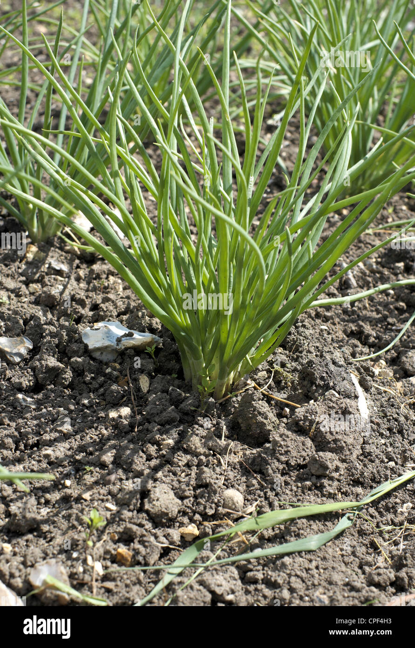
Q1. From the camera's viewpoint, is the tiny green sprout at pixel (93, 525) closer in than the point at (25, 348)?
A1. Yes.

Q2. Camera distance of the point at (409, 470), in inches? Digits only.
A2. 25.3

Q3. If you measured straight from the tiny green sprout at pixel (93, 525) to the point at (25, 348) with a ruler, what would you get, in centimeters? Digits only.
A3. 19.6

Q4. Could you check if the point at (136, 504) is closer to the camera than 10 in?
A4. No.

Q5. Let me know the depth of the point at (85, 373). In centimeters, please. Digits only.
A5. 67.5

